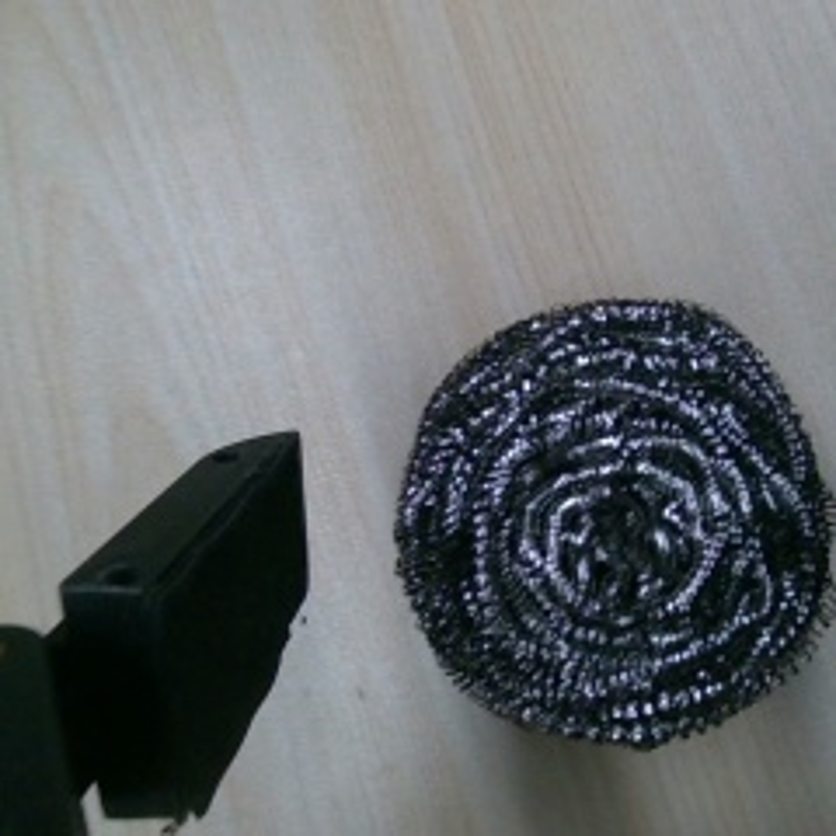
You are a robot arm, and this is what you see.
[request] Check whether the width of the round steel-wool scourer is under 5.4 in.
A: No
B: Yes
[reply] B
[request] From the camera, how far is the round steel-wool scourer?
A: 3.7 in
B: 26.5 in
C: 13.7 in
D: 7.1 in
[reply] A
